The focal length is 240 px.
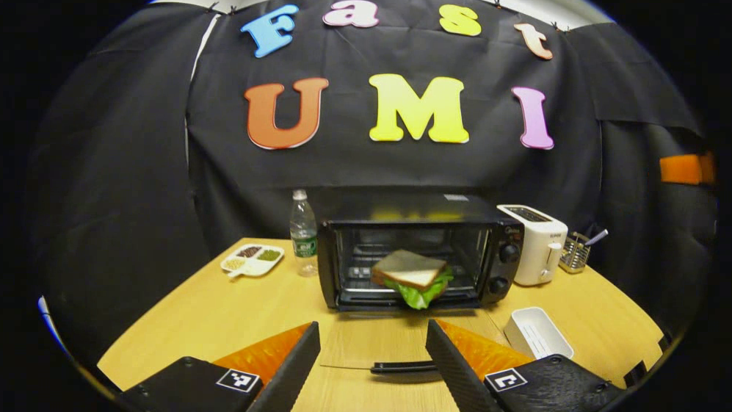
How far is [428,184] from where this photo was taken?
0.70 m

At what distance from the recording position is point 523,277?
387mm

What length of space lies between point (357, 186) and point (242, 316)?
51.9 centimetres

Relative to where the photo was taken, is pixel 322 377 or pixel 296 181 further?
pixel 296 181

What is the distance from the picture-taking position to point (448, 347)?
95 mm

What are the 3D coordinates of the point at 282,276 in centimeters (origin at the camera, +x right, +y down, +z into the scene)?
(-19.0, 17.6, 48.0)

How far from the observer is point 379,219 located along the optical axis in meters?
0.32

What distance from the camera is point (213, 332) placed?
0.918ft

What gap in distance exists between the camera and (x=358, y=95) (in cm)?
69.0

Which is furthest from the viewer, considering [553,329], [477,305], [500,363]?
[477,305]

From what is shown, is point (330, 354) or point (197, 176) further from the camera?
point (197, 176)

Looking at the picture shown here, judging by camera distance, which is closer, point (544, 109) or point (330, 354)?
point (330, 354)

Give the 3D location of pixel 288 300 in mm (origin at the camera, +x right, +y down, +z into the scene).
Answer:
(-152, 202, 397)

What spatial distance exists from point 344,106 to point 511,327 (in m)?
0.78

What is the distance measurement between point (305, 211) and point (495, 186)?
23.64 inches

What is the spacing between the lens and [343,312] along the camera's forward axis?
367mm

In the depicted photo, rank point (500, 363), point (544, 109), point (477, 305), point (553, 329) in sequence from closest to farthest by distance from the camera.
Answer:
1. point (500, 363)
2. point (553, 329)
3. point (477, 305)
4. point (544, 109)

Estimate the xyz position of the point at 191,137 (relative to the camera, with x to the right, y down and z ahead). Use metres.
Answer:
(-0.639, -0.301, 0.647)

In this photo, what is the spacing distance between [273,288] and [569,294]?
64.6cm

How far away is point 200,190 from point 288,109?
1.505ft

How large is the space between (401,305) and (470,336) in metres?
0.27

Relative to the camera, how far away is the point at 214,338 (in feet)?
0.87

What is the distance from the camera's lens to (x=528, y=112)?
631 millimetres
